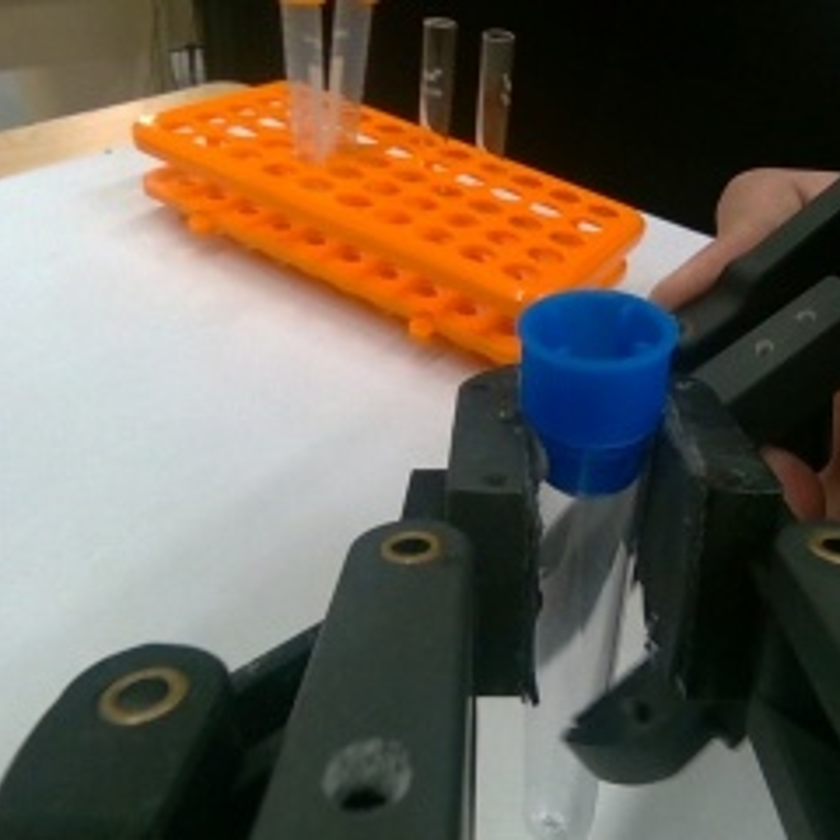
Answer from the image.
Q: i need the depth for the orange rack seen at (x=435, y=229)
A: 0.342 metres
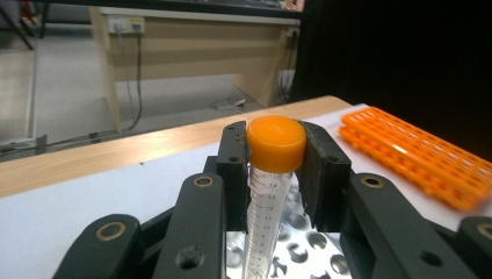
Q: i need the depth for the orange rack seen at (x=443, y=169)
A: 0.386 metres
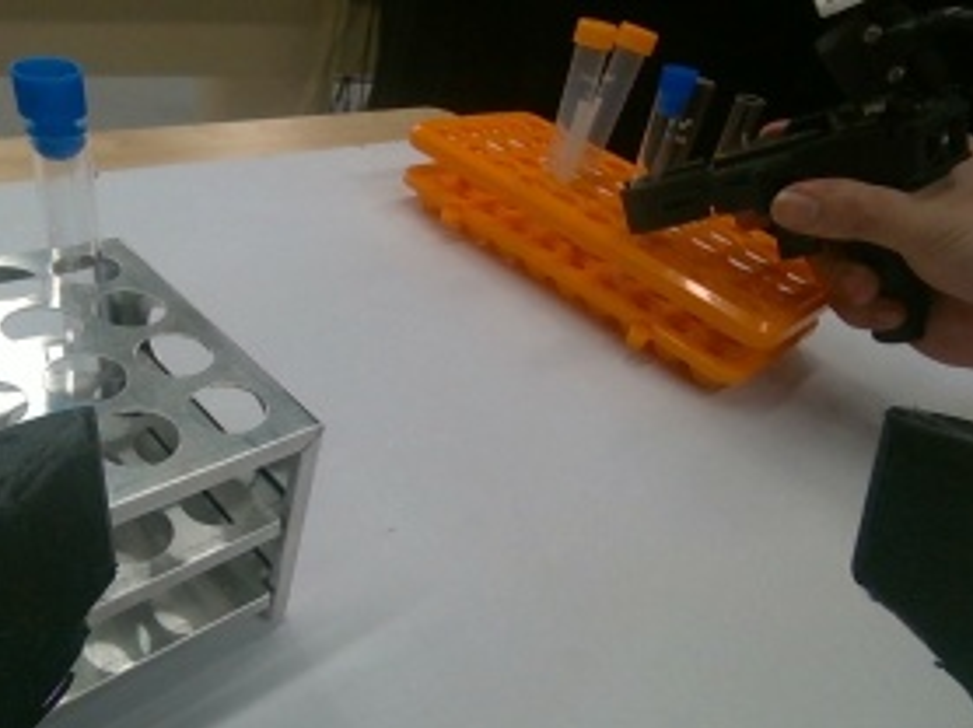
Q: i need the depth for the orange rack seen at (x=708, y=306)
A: 0.360 metres
